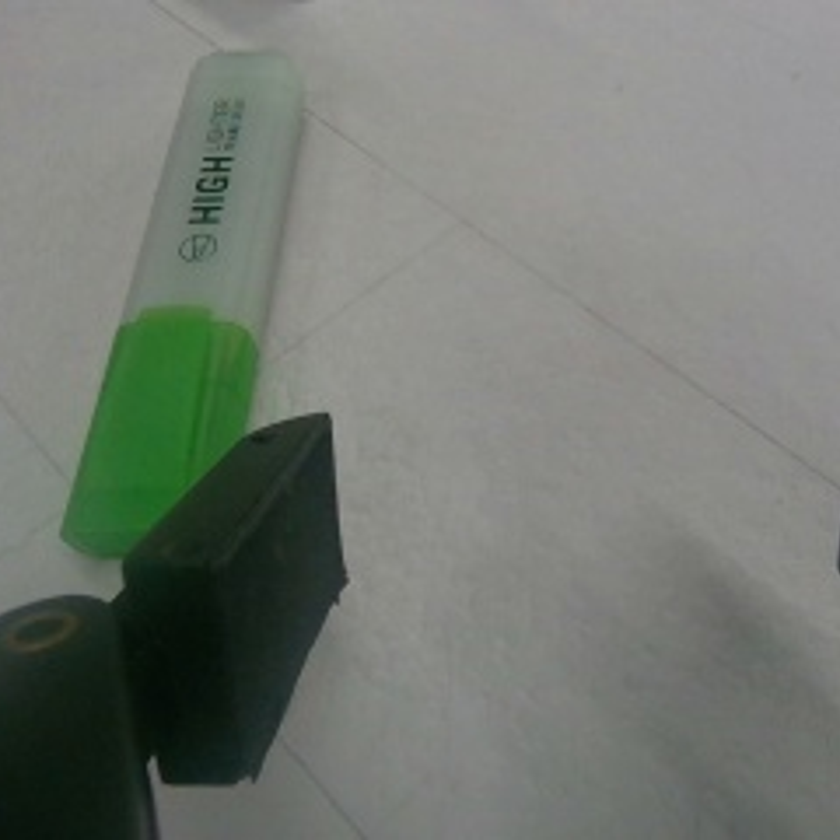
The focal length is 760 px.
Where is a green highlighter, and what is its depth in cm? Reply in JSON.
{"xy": [183, 362], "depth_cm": 12.8}
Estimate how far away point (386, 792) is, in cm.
11.0
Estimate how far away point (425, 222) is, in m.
0.165
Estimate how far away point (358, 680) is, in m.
0.117
